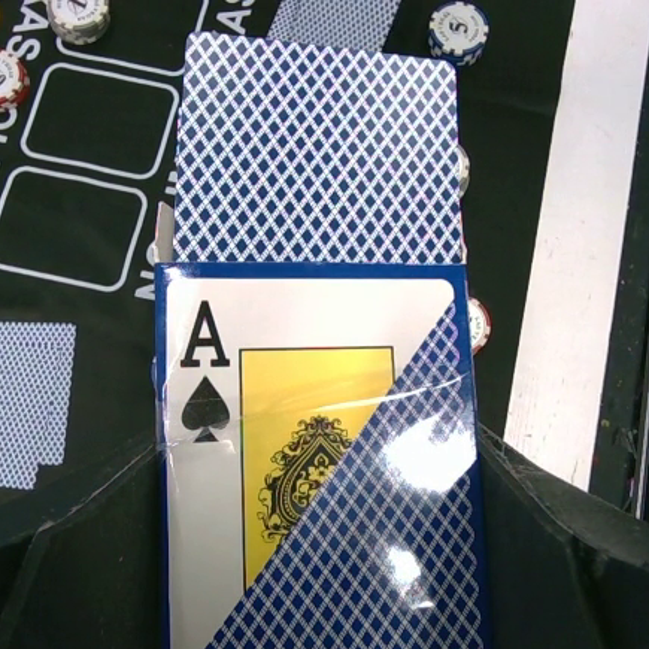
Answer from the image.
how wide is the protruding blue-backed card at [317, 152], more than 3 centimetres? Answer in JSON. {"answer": true}
